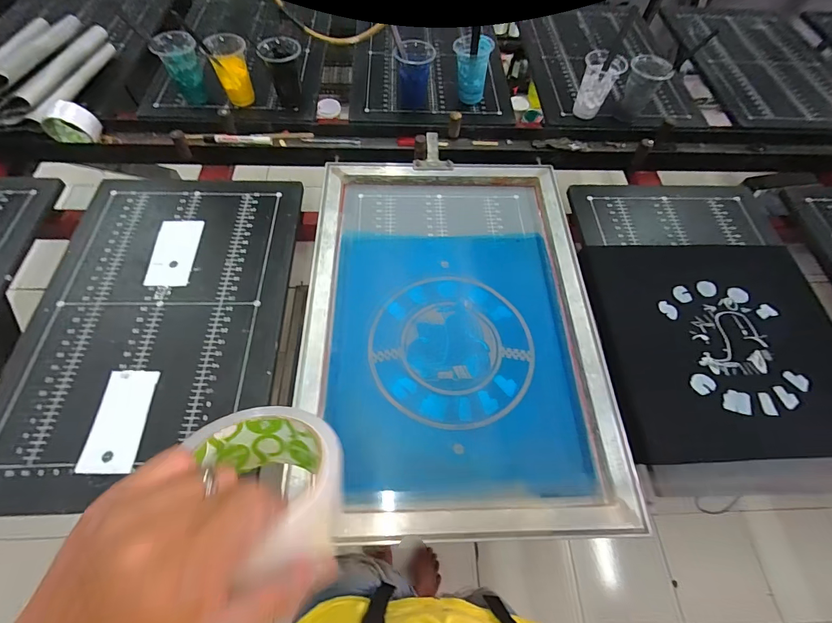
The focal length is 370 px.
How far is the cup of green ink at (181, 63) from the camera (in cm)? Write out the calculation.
Edges: (157, 34), (207, 104)
Actual size ≈ 19.2 cm
Apparent size = √((207 - 157)² + (104 - 34)²) = 86 px
Depth = focal length · actual size / apparent size = 370 · 19.2 / 86 = 82.6 cm
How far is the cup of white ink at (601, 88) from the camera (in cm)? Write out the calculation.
Edges: (618, 55), (575, 117)
Actual size ≈ 17.6 cm
Apparent size = √((618 - 575)² + (117 - 55)²) = 75 px
Depth = focal length · actual size / apparent size = 370 · 17.6 / 75 = 86.8 cm
